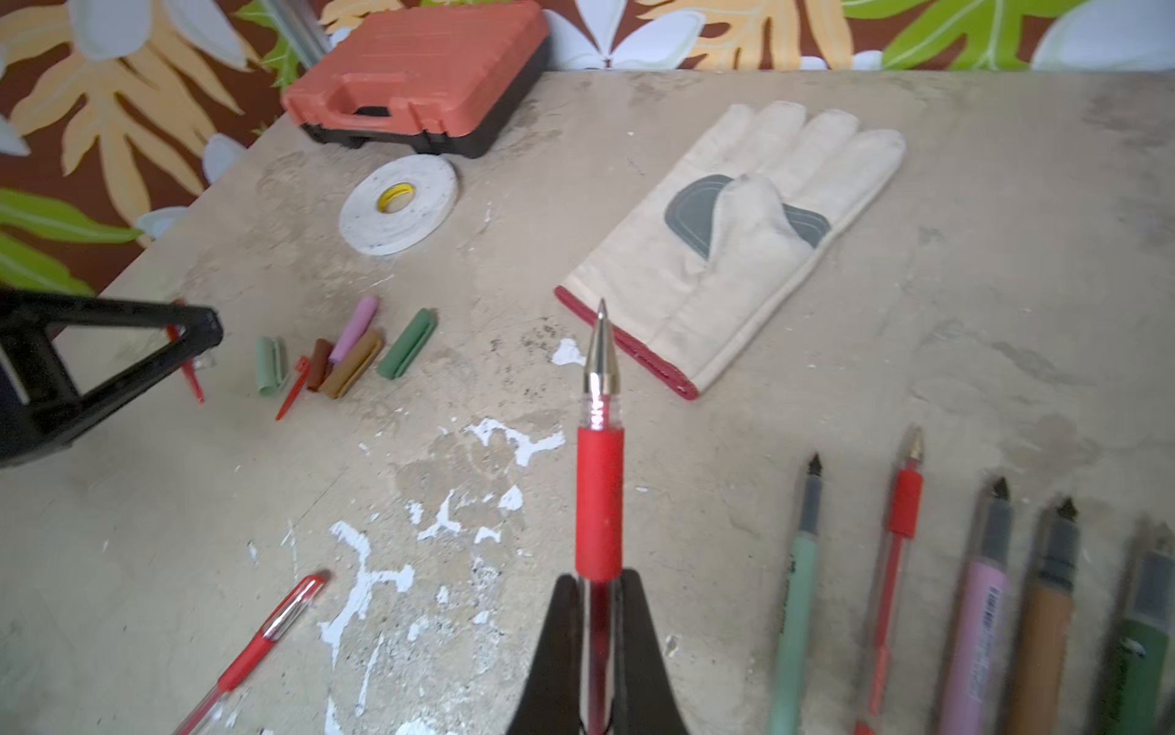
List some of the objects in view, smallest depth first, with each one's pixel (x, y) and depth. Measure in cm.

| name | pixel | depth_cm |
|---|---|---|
| brown marker | [1036, 680] | 15.9 |
| purple marker | [964, 697] | 16.0 |
| light green marker | [792, 648] | 18.0 |
| red pen cap | [301, 597] | 23.9 |
| white glove | [686, 280] | 28.0 |
| brown pen cap | [365, 351] | 31.6 |
| brown pen cap | [320, 368] | 31.8 |
| purple marker | [366, 309] | 33.7 |
| white tape roll | [369, 229] | 38.7 |
| red tool case | [447, 79] | 39.4 |

